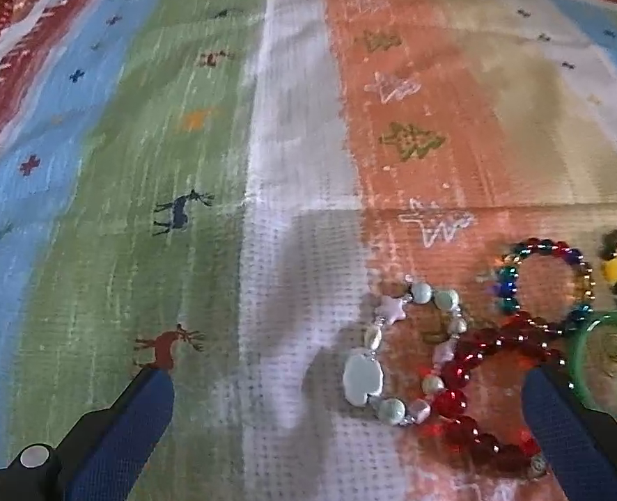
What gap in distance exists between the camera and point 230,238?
0.733ft

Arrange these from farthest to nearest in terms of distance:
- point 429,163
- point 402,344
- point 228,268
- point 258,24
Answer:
1. point 258,24
2. point 429,163
3. point 228,268
4. point 402,344

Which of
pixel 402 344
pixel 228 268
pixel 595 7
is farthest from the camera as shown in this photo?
pixel 595 7

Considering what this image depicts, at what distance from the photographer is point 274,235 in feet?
0.739

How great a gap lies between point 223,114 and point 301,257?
13.0cm

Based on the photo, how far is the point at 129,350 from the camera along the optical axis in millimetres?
187

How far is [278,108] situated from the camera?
0.287m

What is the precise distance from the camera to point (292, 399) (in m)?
0.176

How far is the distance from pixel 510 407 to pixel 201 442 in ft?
0.455

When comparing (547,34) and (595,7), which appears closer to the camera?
(547,34)

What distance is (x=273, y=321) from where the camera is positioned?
19.7 cm

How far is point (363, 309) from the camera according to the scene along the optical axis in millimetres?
201

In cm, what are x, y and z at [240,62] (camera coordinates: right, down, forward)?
(-5.7, -15.2, 32.2)

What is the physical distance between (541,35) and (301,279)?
388 millimetres

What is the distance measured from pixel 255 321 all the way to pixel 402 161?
13.7 cm

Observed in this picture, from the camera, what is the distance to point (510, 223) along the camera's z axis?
231 millimetres

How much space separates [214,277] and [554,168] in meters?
0.231

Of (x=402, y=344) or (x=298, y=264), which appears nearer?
(x=402, y=344)

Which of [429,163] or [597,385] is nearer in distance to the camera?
[597,385]

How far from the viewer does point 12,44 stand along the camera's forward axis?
379 millimetres

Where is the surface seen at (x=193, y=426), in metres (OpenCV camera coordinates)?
(-0.050, 0.074, 0.167)

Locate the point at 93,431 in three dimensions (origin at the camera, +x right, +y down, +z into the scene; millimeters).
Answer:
(-48, 39, 79)

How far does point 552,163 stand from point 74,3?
0.567m
